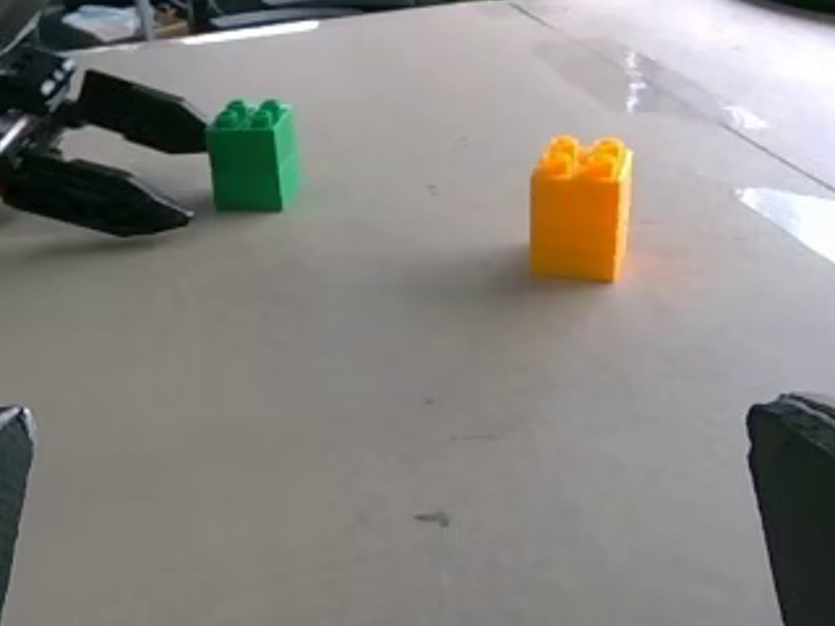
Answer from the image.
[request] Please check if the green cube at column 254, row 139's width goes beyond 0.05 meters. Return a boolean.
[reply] False
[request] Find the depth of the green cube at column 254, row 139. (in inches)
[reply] The green cube at column 254, row 139 sits about 17.1 inches away.
